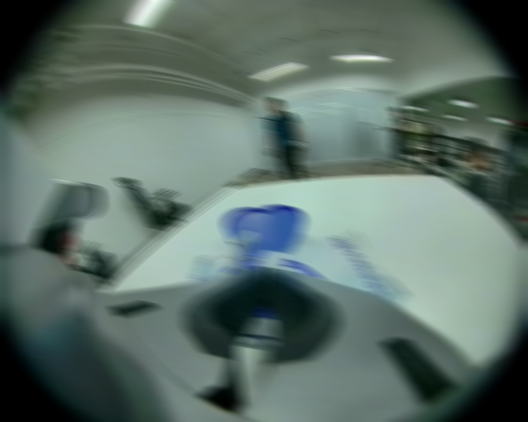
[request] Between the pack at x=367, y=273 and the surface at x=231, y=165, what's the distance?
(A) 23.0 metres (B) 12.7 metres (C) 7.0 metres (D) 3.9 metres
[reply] (D) 3.9 metres
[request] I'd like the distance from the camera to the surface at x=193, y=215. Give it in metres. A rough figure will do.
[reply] 0.4 metres.
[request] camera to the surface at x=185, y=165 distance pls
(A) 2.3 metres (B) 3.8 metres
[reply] (A) 2.3 metres
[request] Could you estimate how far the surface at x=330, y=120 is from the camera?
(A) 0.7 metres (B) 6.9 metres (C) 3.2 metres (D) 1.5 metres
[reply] (C) 3.2 metres
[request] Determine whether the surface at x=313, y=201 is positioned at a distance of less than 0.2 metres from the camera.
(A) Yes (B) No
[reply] (B) No
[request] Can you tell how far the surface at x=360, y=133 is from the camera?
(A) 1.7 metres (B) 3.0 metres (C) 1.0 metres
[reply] (B) 3.0 metres
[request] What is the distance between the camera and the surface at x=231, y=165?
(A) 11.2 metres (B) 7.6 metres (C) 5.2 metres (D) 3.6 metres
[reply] (D) 3.6 metres
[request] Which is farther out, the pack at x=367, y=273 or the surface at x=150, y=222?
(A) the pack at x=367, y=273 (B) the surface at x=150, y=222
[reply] (B) the surface at x=150, y=222
